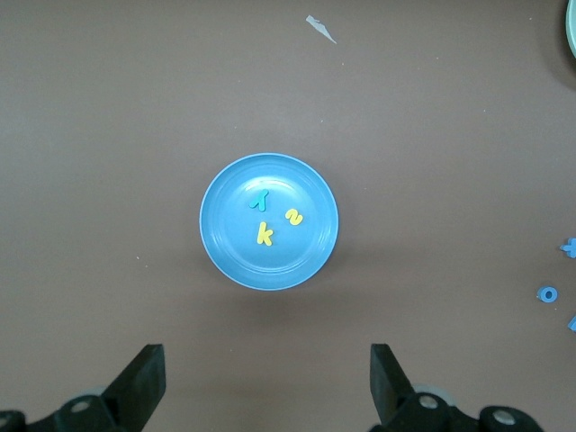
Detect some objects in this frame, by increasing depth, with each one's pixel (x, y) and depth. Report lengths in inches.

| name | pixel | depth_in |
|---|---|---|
| white scrap | [317, 24] | 19.3 |
| blue plastic piece | [259, 201] | 20.0 |
| yellow number 2 | [295, 219] | 20.1 |
| blue plate | [269, 221] | 20.3 |
| blue plastic piece | [547, 294] | 20.8 |

